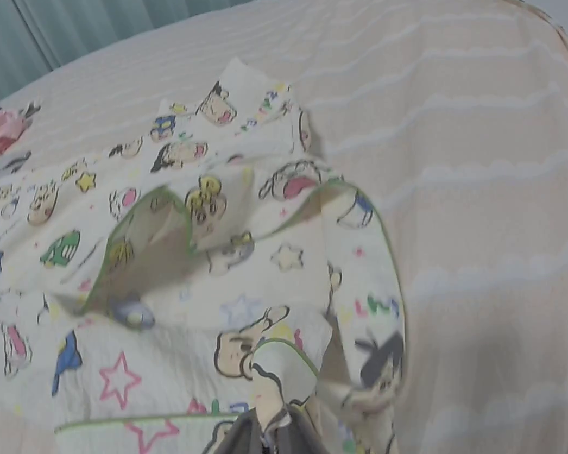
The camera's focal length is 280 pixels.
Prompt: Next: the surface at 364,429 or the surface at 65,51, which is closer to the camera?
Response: That would be the surface at 364,429.

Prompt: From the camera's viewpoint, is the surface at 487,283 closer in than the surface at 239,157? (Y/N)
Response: Y

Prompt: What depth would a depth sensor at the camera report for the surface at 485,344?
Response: 127 millimeters, roughly.

